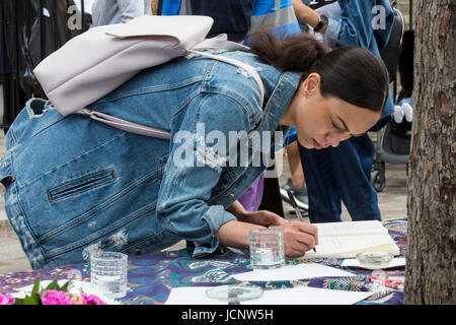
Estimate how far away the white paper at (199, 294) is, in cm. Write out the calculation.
Edge pixels: (164, 303), (227, 302)
Physical size ≈ 10.7 cm
Size in pixels = √((227 - 164)² + (303 - 302)²) = 63 px
Focal length ≈ 1140 px
Distance = focal length × physical size / size in pixels = 1140 × 10.7 / 63 = 193.6 cm
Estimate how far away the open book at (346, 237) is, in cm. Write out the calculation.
Edge pixels: (304, 255), (399, 251)
Physical size ≈ 19.3 cm
Size in pixels = √((399 - 304)² + (255 - 251)²) = 95 px
Distance = focal length × physical size / size in pixels = 1140 × 19.3 / 95 = 231.6 cm
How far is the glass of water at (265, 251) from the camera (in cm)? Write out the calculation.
Edge pixels: (267, 228), (267, 269)
Physical size ≈ 7.6 cm
Size in pixels = 269 - 228 = 41 px
Distance = focal length × physical size / size in pixels = 1140 × 7.6 / 41 = 211.3 cm
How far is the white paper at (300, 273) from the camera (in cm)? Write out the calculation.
Edge pixels: (231, 277), (339, 269)
Physical size ≈ 19.6 cm
Size in pixels = √((339 - 231)² + (277 - 269)²) = 108 px
Distance = focal length × physical size / size in pixels = 1140 × 19.6 / 108 = 206.9 cm
